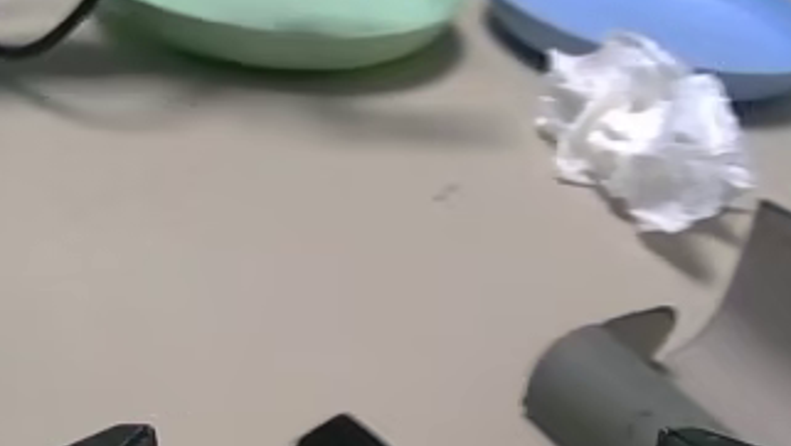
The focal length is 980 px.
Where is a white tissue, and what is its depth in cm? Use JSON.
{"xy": [641, 129], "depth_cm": 37.5}
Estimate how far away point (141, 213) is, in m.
0.329
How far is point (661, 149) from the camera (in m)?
0.357
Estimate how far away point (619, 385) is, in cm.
26.0
